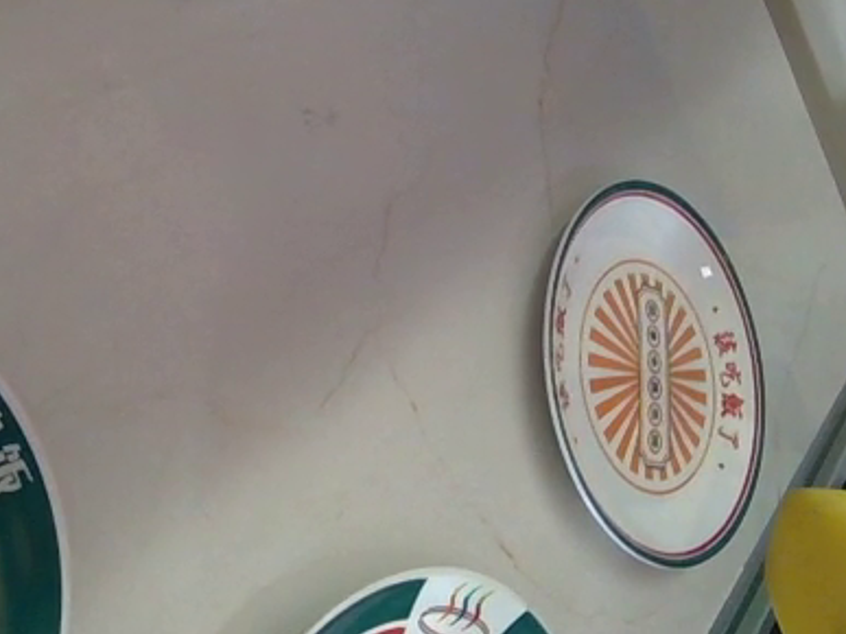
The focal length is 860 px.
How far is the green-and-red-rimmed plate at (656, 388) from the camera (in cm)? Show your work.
Real span ≈ 17.8 cm
Opposite edges: (635, 183), (673, 566)
Span in the image = √((673 − 635)² + (566 − 183)²) = 385 px
Depth = focal length × real span ÷ span in the image = 860 × 17.8 ÷ 385 = 39.8 cm
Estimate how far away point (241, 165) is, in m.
0.299
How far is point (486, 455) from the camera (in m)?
0.346
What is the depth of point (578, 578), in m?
0.366
